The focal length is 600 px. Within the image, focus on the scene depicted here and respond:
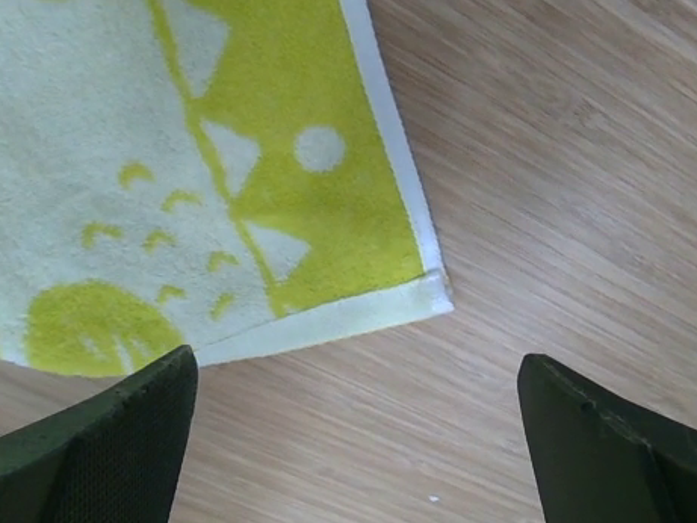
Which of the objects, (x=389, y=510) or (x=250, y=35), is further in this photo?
(x=389, y=510)

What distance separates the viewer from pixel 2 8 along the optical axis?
15.9 cm

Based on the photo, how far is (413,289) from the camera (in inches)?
7.62

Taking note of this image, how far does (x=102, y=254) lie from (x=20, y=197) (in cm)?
2.7

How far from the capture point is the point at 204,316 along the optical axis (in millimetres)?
200

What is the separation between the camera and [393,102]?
172mm

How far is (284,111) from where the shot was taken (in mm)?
174

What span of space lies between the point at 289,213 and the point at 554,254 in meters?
0.087

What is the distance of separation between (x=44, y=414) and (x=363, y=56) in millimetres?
181

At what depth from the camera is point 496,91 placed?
0.170 m

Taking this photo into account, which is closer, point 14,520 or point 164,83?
point 14,520

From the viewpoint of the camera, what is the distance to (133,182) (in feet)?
0.604

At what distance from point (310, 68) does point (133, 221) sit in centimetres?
7.2

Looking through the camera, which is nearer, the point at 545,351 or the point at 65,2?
the point at 65,2

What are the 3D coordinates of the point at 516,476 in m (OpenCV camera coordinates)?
(0.068, 0.088, 0.235)

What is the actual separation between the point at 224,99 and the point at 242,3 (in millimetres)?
26

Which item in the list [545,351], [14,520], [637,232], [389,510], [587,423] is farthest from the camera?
[389,510]

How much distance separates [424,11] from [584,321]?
0.376 ft

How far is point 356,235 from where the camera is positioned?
18.9 centimetres

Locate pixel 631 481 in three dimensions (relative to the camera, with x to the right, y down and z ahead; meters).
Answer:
(0.041, 0.032, 0.081)

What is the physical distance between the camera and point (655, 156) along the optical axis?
0.577 feet

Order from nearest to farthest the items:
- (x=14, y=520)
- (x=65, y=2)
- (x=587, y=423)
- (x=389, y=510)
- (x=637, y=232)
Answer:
(x=14, y=520) → (x=587, y=423) → (x=65, y=2) → (x=637, y=232) → (x=389, y=510)

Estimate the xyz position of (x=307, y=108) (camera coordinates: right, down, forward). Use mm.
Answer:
(-12, -44, 173)
